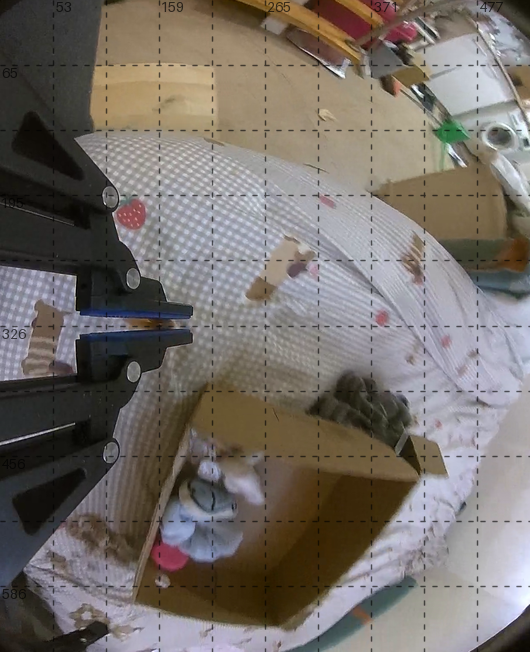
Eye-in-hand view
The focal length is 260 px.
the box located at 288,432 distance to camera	18 centimetres
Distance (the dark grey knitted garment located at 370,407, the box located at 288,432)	14 centimetres
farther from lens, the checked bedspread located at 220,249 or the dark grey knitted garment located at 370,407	the dark grey knitted garment
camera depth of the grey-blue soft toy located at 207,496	21 centimetres
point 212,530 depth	21 centimetres
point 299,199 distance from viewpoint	25 centimetres
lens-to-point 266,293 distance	23 centimetres
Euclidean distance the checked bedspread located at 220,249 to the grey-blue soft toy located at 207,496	23 centimetres
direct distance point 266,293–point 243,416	11 centimetres
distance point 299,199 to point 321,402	22 centimetres
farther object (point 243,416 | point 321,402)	point 321,402
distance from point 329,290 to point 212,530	28 centimetres
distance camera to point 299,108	75 centimetres
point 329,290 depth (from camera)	26 centimetres
